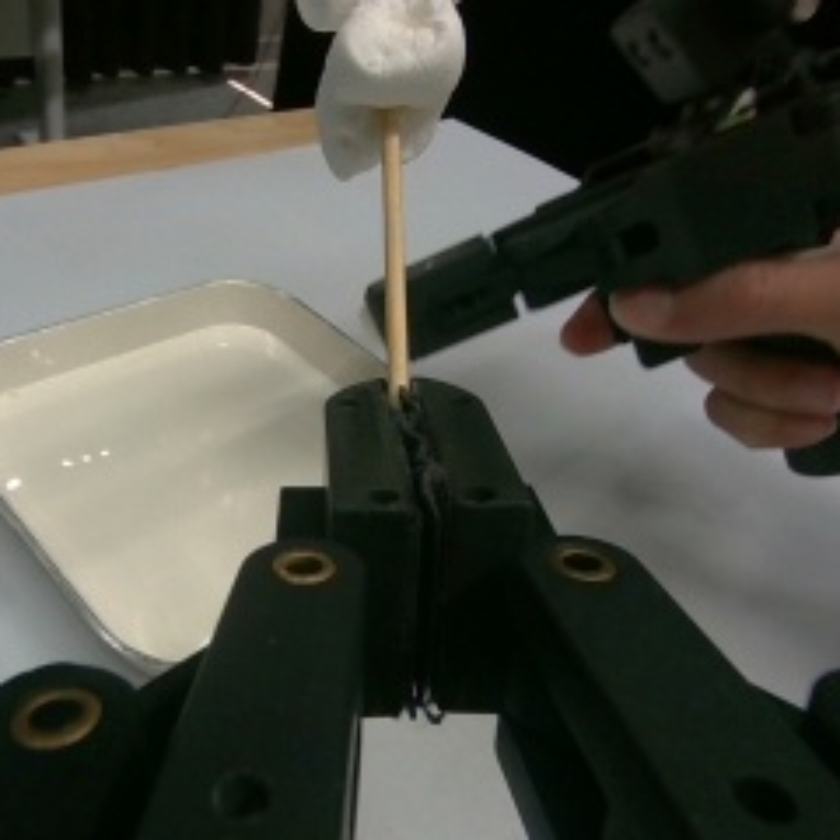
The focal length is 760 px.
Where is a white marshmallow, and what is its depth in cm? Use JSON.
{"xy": [393, 61], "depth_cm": 13.5}
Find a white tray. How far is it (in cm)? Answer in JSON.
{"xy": [131, 418], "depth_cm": 27.5}
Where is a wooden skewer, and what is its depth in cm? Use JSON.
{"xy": [393, 148], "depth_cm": 15.0}
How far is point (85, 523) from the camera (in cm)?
23.5
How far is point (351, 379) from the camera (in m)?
0.31
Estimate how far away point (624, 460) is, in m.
0.31
